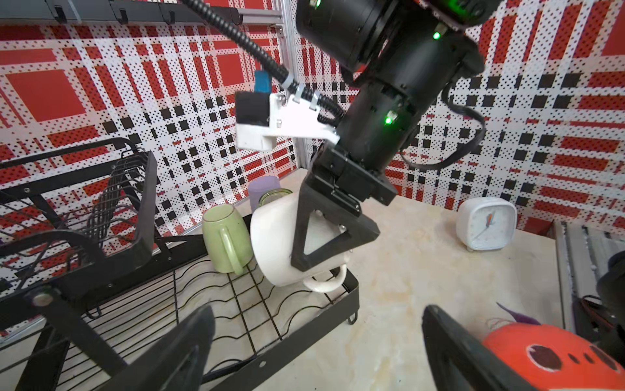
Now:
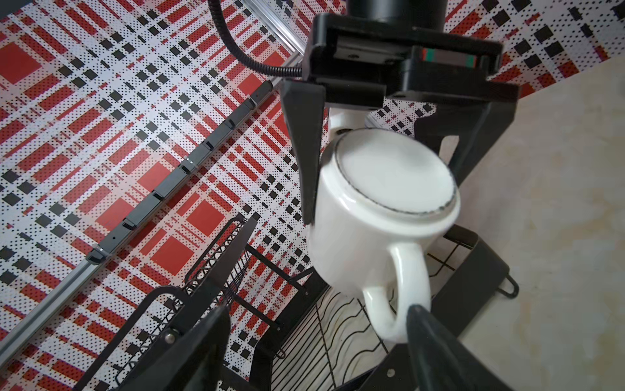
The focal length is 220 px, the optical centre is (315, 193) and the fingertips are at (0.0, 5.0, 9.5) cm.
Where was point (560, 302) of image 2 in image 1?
[373, 334]
